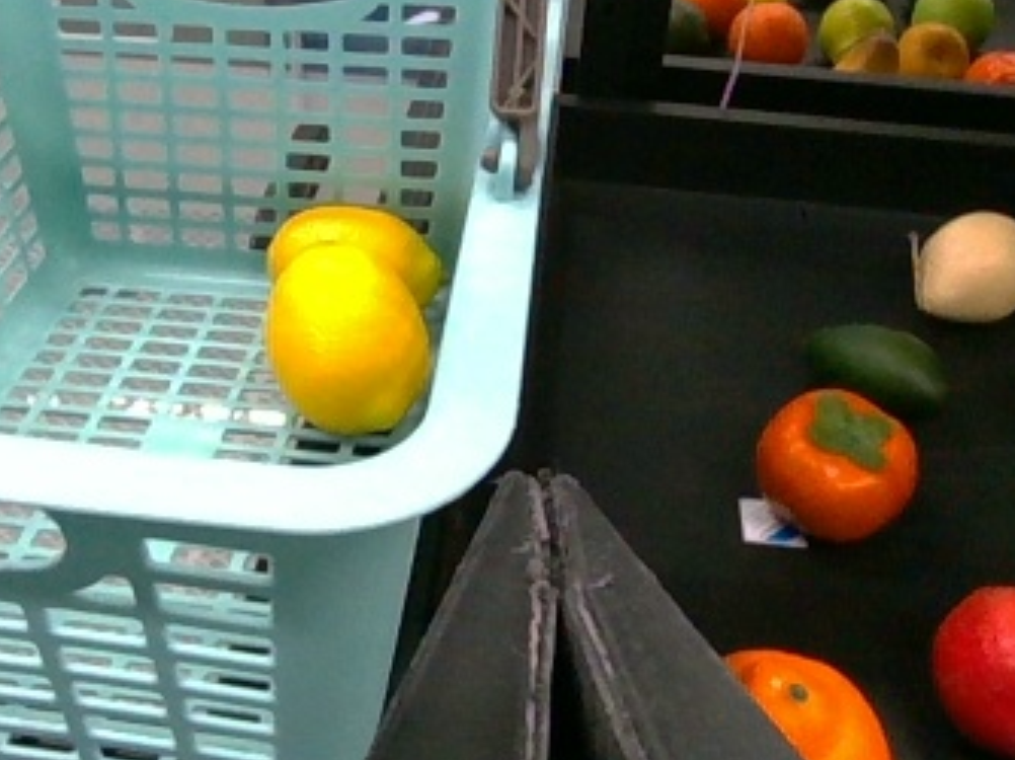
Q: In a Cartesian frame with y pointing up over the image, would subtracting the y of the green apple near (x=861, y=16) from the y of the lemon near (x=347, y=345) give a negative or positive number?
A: negative
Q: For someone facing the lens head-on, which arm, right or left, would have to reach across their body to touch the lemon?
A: left
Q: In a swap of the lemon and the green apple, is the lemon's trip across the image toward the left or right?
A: right
